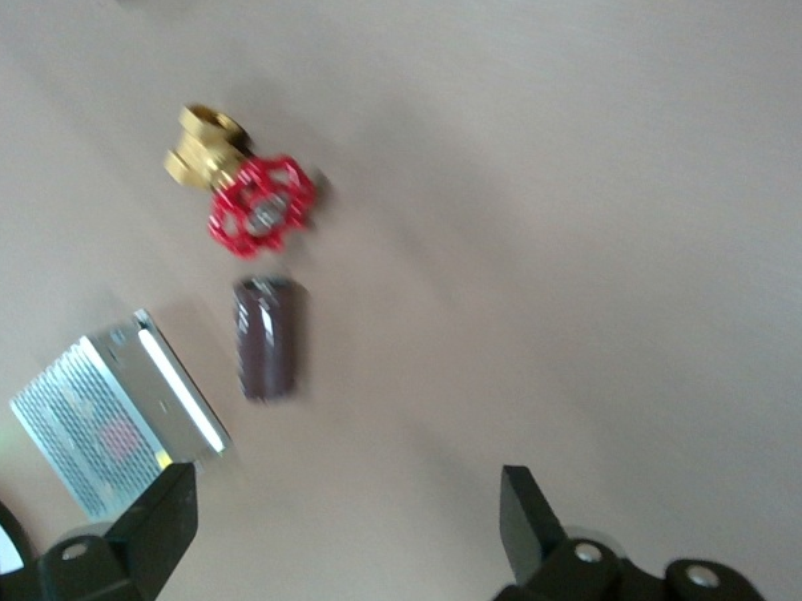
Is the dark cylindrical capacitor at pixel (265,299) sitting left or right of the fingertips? left
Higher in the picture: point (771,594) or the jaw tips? the jaw tips
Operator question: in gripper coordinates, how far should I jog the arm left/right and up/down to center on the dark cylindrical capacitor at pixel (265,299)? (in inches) 1.9 in left and 2.1 in up
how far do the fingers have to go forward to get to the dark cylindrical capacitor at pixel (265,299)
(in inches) about 3.9 in
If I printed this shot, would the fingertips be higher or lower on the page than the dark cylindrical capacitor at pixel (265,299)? lower
